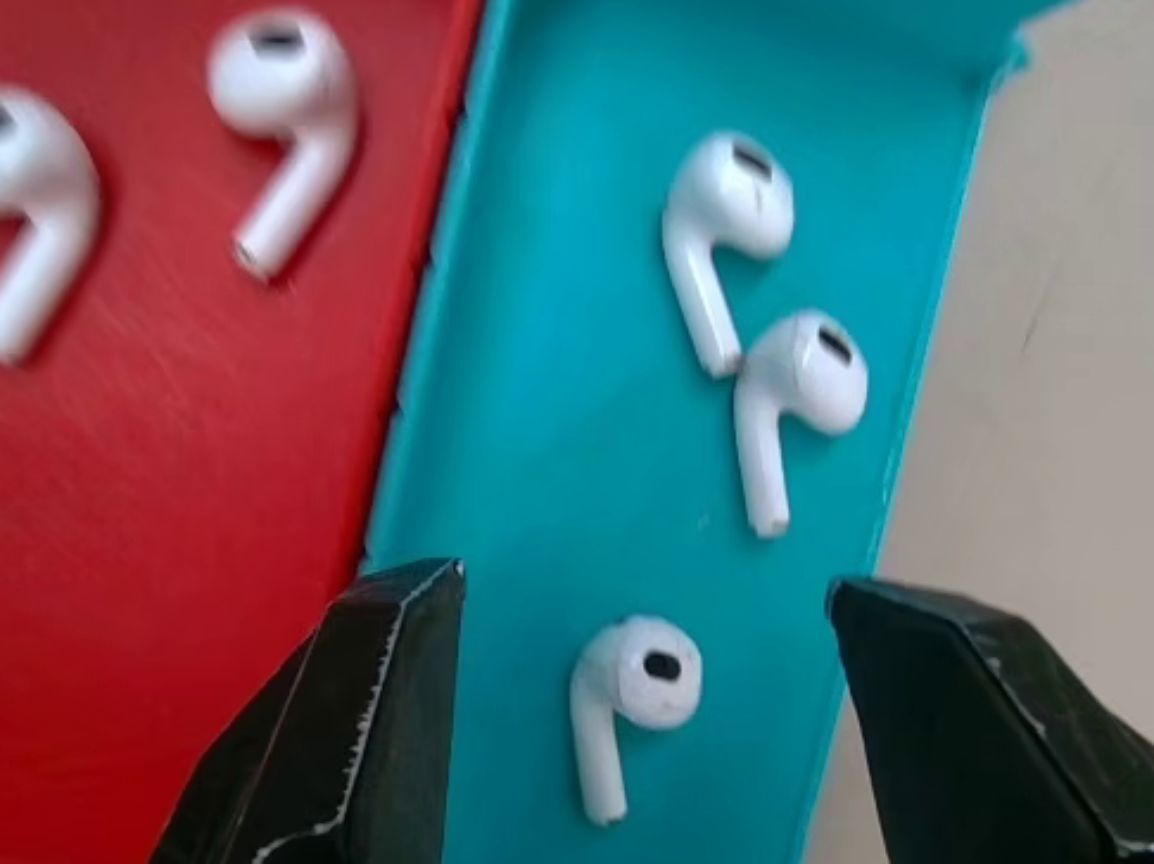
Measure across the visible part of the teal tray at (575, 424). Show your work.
Actual span ≈ 7.4 cm
Edges: (405, 379), (889, 509)
Span in pixels = √((889 - 405)² + (509 - 379)²) = 501 px
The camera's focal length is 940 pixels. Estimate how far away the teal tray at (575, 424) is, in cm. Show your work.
Distance = focal length × actual span / span in pixels = 940 × 7.4 / 501 = 13.9 cm
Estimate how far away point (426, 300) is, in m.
0.124
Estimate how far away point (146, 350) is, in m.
0.123
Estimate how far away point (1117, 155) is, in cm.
14.7
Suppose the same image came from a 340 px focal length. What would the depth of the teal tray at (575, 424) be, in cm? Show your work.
Distance = focal length × actual span / span in pixels = 340 × 7.4 / 501 = 5.0 cm
